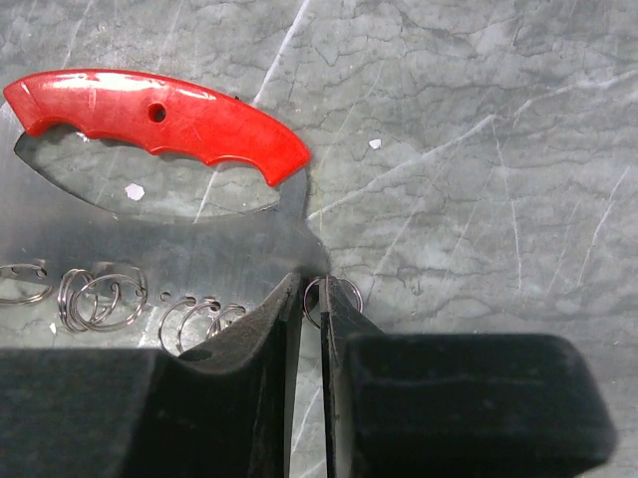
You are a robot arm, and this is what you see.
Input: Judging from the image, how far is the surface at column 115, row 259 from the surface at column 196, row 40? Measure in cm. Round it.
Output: about 9 cm
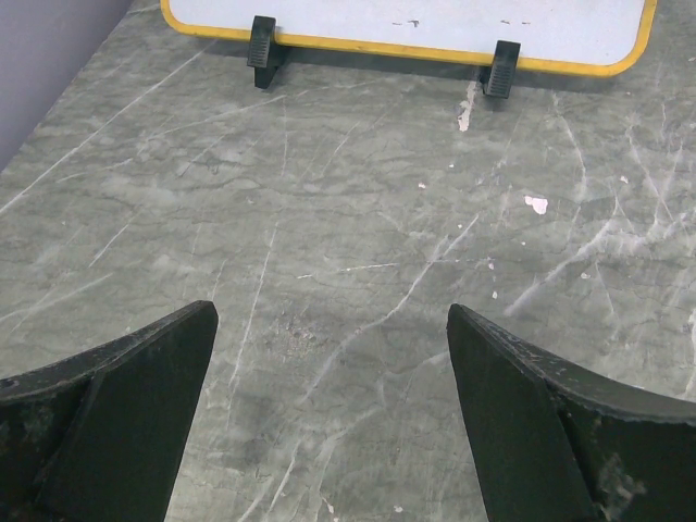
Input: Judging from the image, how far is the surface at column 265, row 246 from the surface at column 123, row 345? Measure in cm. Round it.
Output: about 13 cm
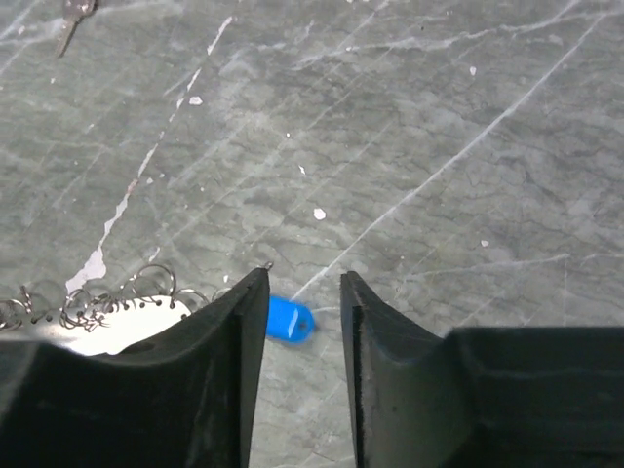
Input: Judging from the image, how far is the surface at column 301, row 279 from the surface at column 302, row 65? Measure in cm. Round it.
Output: about 14 cm
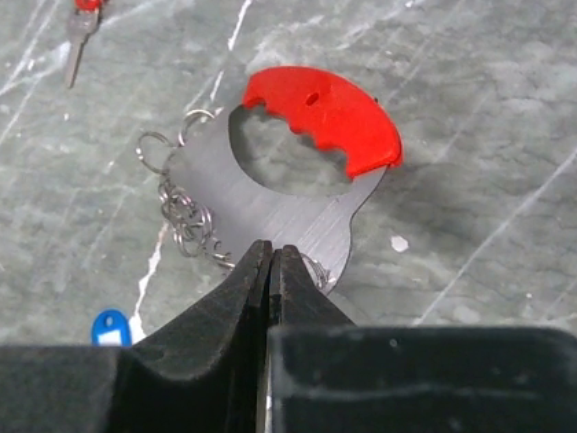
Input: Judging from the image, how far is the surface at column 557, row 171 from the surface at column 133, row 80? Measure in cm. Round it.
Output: about 22 cm
